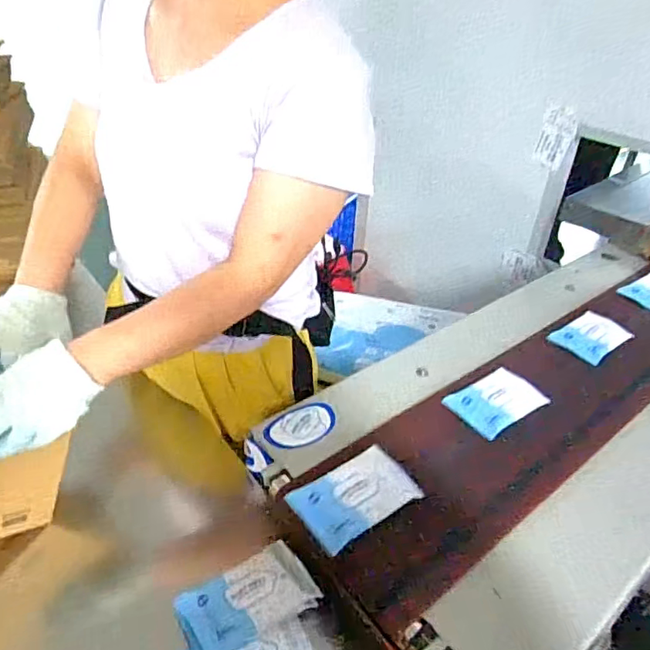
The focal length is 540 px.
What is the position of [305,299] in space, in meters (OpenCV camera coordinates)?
(-0.029, -0.037, 0.801)

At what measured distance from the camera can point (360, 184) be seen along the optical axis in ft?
2.27

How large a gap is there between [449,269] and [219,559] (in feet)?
4.71

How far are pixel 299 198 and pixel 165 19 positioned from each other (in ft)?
0.98

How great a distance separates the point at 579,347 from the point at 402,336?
0.53m

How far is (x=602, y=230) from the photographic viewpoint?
1.71 m

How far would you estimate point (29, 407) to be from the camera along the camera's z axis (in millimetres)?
557

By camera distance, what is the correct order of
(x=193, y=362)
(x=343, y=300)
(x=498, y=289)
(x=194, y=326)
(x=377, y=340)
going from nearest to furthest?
1. (x=194, y=326)
2. (x=193, y=362)
3. (x=377, y=340)
4. (x=343, y=300)
5. (x=498, y=289)

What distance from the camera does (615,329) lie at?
1046 millimetres

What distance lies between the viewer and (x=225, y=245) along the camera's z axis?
675 mm

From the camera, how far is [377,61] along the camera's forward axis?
6.539 ft

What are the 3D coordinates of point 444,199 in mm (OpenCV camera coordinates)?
(448, -471, 2014)

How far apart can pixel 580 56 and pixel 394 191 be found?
0.84 meters

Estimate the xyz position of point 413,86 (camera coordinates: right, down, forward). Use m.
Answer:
(0.322, -0.866, 1.952)

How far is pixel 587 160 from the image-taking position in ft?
5.52

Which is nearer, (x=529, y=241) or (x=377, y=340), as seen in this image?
(x=377, y=340)

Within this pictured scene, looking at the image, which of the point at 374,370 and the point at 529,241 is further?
the point at 529,241

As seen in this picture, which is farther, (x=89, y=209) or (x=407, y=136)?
(x=407, y=136)

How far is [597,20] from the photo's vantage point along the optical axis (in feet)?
4.60

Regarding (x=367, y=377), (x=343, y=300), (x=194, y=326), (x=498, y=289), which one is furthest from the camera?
(x=498, y=289)

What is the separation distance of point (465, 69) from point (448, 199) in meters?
0.44

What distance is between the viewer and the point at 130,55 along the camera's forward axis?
2.312 feet

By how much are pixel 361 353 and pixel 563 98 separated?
93.6 cm
